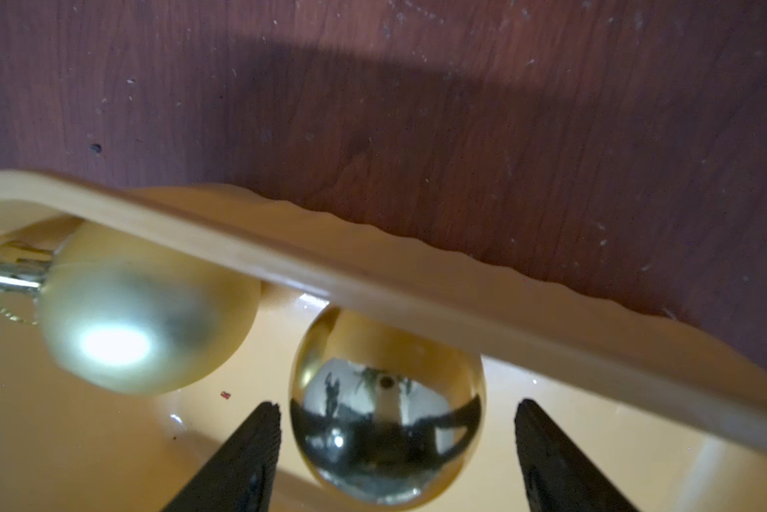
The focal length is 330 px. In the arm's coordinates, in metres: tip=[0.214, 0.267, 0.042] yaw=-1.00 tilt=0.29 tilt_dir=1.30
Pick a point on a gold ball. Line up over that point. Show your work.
Gold ball: pixel (387, 392)
Where the gripper would land: (400, 421)
Gap right in the picture ≈ -0.001 m
Gap up in the picture ≈ 0.019 m
Picture right, in the arm's axes = (cos(yaw), sin(yaw)) = (cos(-1.00), sin(-1.00)) = (0.540, -0.841)
Picture up, in the arm's axes = (-sin(yaw), cos(yaw)) = (0.841, 0.540)
Move = gap right · picture right + gap up · picture up = -0.001 · (0.540, -0.841) + 0.019 · (0.841, 0.540) = (0.015, 0.011) m
Target = tip + move = (0.214, 0.267) + (0.015, 0.011) = (0.229, 0.278) m
Length of the move = √(0.015² + 0.011²) = 0.019 m
Lined up before the move (within 0.02 m)? 0.019 < 0.02, so yes
